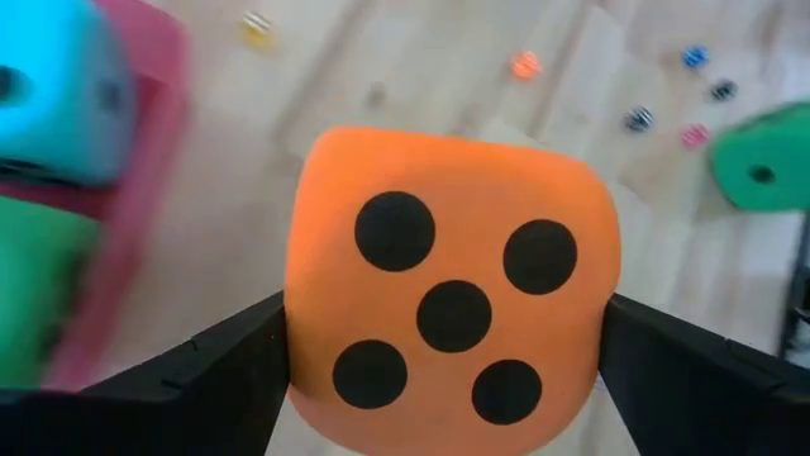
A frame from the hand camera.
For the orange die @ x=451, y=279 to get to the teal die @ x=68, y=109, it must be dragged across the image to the left.
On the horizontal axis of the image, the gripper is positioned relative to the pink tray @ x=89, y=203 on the right.
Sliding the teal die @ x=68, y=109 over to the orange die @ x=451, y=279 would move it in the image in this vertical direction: down.
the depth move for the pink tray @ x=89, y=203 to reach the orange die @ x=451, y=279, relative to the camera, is closer
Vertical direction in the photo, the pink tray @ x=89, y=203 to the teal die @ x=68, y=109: up.
